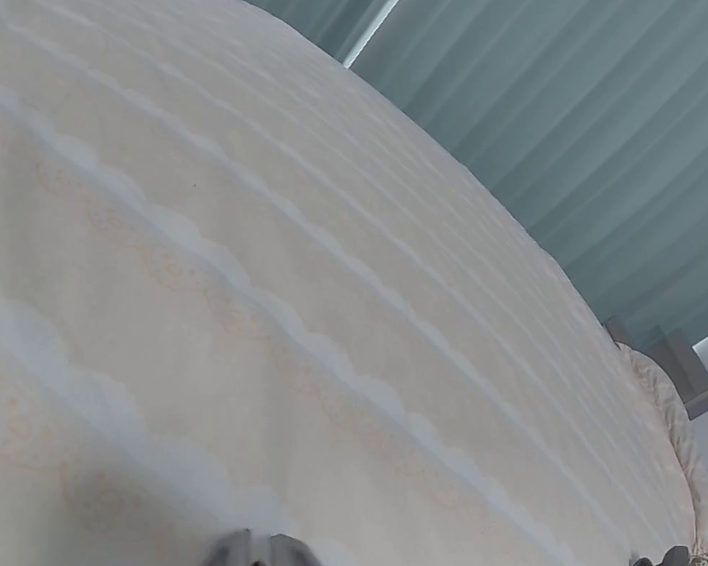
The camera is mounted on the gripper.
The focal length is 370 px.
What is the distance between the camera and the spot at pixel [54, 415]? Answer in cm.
6.8 centimeters
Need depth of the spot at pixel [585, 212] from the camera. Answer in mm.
1306 millimeters
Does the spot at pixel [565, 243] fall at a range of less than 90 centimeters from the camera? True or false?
false
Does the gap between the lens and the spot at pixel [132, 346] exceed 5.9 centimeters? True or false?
true
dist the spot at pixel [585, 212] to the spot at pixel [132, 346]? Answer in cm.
153.6 centimeters
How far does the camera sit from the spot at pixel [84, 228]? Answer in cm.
11.0 centimeters
